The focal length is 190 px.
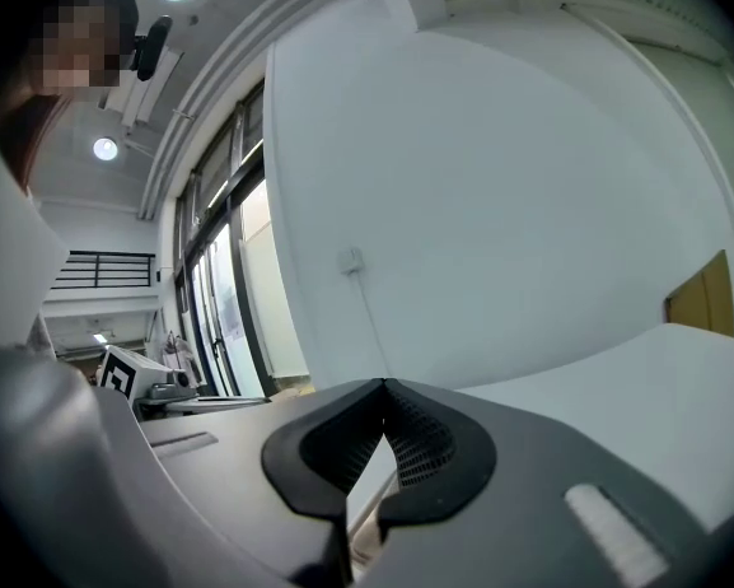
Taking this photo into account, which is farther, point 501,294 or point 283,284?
point 283,284

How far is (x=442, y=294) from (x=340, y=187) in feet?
1.937

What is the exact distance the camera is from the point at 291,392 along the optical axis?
2.646 feet

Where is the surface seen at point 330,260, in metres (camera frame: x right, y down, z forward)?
(-0.152, -0.137, 0.772)

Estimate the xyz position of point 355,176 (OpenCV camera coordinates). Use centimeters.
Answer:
(-5.3, -47.6, 70.1)

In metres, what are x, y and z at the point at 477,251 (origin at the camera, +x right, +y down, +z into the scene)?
(0.338, -0.130, 0.523)

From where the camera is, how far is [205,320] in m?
2.010

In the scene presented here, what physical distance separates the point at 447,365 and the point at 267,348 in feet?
4.889

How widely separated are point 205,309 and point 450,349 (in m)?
2.700

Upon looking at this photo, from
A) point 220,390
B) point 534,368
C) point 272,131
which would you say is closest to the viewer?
point 534,368

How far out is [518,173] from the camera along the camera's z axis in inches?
17.26

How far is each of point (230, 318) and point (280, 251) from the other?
4.522ft

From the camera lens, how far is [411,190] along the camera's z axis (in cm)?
60.5

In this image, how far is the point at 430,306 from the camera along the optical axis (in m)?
0.599

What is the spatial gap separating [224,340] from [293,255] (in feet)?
5.734

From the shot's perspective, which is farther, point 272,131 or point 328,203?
point 272,131

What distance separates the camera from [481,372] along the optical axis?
527mm

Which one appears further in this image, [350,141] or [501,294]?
[350,141]

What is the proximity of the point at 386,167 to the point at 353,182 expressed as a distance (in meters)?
0.148

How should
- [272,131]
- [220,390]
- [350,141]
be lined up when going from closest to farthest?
[350,141], [272,131], [220,390]

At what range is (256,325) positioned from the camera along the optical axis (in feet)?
5.180

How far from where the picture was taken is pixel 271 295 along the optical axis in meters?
1.470

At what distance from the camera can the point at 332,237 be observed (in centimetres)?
76.1
